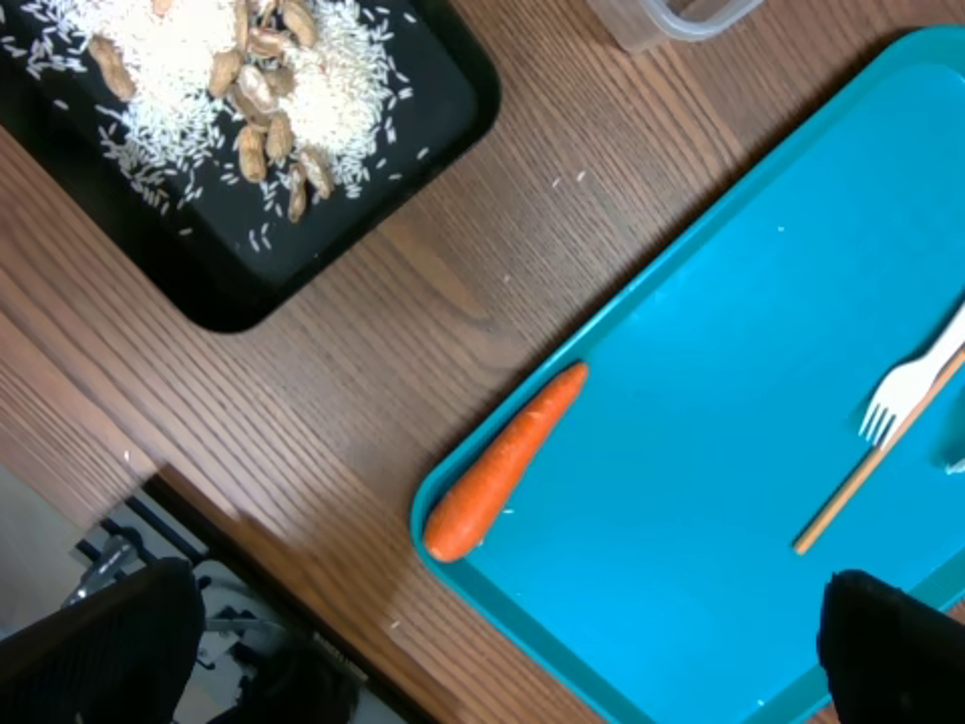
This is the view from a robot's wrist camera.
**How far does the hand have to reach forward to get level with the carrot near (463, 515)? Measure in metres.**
0.22 metres

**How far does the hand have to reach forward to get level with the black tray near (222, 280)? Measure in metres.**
0.26 metres

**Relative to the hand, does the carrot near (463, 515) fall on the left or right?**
left

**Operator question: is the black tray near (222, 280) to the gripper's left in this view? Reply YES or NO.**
YES

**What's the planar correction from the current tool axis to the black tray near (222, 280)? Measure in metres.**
left 0.15 metres, down 0.04 metres

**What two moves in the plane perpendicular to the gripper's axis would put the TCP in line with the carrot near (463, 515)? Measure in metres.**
left 0.03 metres, down 0.16 metres

